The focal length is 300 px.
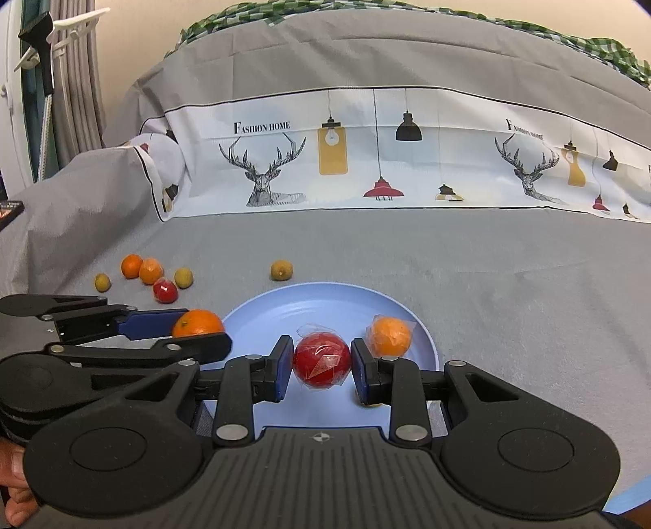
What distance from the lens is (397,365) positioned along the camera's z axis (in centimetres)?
9.4

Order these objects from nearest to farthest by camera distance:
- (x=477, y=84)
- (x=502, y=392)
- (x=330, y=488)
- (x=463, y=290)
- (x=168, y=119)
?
(x=330, y=488), (x=502, y=392), (x=463, y=290), (x=477, y=84), (x=168, y=119)

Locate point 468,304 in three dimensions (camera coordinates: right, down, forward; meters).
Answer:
(0.164, 0.036, 0.313)

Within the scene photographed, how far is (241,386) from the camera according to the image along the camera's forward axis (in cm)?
7.8

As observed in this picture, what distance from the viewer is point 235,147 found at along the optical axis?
2.054ft

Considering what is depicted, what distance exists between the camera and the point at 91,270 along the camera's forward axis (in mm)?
383

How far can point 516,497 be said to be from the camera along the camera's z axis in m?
0.033

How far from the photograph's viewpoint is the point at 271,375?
99 millimetres

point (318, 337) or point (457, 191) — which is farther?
point (457, 191)

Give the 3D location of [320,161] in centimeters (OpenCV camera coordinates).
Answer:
(-0.4, -24.3, 63.3)

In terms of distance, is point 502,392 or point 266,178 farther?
point 266,178

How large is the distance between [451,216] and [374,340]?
1.166 ft

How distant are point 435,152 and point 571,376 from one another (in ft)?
1.743

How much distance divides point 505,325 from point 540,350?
0.162 feet

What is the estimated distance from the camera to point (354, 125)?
1.977 ft

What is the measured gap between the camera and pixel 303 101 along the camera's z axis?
59.4 centimetres

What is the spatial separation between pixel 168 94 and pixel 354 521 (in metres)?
0.815

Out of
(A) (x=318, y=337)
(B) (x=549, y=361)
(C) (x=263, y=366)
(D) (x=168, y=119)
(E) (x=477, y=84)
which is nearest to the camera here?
(C) (x=263, y=366)

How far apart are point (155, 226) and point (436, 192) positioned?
581mm

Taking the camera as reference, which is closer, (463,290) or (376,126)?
(463,290)

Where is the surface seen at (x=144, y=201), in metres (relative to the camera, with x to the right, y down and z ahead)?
(-0.345, -0.139, 0.508)

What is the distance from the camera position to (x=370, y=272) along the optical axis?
0.381 metres

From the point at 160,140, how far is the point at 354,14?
0.532 metres
